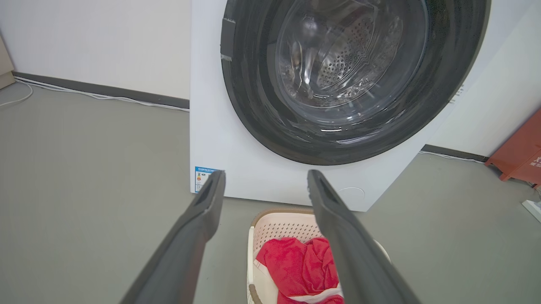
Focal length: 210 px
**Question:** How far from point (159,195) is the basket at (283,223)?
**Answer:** around 37.7 cm

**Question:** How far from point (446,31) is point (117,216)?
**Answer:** around 85.9 cm

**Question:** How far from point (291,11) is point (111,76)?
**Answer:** around 96.6 cm

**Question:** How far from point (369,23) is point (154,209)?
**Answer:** around 69.3 cm

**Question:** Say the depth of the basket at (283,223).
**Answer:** around 52.3 cm

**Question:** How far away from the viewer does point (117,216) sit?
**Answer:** around 53.9 cm

